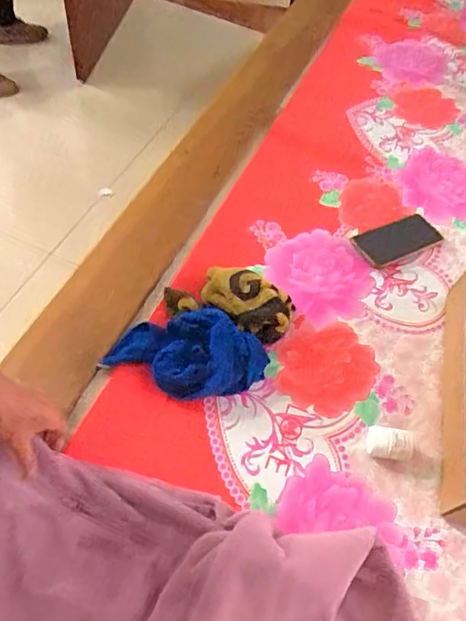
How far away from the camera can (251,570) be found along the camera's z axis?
0.54m

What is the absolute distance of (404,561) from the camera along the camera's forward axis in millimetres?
630

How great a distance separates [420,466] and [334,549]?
198mm

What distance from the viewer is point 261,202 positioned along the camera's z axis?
37.87 inches

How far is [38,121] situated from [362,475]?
180.7 centimetres

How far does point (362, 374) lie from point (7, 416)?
472 millimetres

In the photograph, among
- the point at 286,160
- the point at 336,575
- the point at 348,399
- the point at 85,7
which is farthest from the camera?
the point at 85,7

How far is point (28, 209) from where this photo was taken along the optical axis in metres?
2.20

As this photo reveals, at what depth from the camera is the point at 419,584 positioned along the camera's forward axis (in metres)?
0.62

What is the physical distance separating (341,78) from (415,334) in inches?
24.22

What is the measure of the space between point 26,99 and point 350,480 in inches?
72.66

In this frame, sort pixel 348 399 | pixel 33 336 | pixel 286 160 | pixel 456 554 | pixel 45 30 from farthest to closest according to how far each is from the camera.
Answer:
pixel 45 30, pixel 286 160, pixel 33 336, pixel 348 399, pixel 456 554

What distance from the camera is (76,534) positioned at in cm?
58.8

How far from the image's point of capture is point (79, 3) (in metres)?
1.76

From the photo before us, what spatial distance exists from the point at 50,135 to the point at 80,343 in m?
1.43

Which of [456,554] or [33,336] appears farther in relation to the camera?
[33,336]

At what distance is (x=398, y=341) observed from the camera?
2.580 ft

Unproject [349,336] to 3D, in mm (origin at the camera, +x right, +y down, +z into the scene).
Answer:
(176, 40, 792)

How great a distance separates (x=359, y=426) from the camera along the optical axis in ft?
2.36

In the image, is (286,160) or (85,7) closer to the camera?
(286,160)

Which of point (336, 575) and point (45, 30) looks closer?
point (336, 575)

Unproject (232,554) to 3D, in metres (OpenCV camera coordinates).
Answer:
(0.000, 0.250, 0.543)

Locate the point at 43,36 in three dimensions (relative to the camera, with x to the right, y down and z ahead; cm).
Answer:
(-72.1, -104.2, 197.8)
